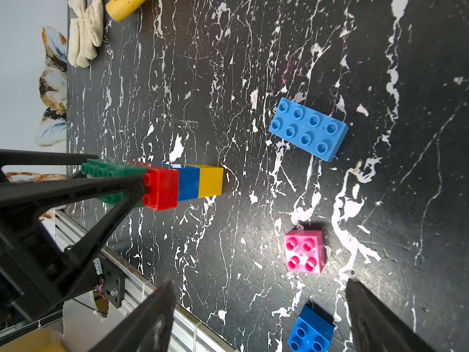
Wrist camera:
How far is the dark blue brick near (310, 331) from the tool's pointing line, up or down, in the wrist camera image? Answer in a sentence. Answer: In the eye-in-hand camera, the up/down gap between the gripper's aim and the dark blue brick near (310, 331) is 4 inches down.
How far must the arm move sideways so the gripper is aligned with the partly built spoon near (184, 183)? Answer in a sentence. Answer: The left/right displacement of the partly built spoon near (184, 183) relative to the tool tip is 3 inches left.
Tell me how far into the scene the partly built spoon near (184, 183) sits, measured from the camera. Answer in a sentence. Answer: The partly built spoon near (184, 183) appears at a camera distance of 8 inches.
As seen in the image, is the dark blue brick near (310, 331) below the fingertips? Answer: Yes.
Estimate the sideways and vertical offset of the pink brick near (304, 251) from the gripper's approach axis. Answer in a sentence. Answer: The in-plane displacement from the gripper axis to the pink brick near (304, 251) amounts to 1 inch right and 2 inches down.
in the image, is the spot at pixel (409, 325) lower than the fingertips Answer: Yes.
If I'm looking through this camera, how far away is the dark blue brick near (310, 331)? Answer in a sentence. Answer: The camera is separated from the dark blue brick near (310, 331) by 7 inches.
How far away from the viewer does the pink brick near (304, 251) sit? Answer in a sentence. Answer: The depth of the pink brick near (304, 251) is 7 inches.
